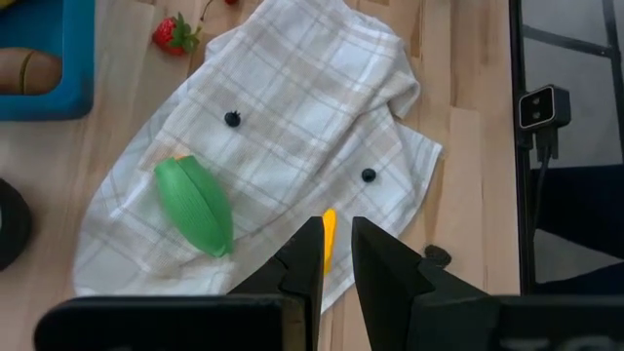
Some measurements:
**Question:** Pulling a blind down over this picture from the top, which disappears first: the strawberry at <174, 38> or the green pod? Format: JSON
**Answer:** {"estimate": "the strawberry"}

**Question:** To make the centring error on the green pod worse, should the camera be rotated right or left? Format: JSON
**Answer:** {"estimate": "right"}

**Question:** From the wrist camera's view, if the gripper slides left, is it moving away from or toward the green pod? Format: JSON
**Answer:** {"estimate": "toward"}

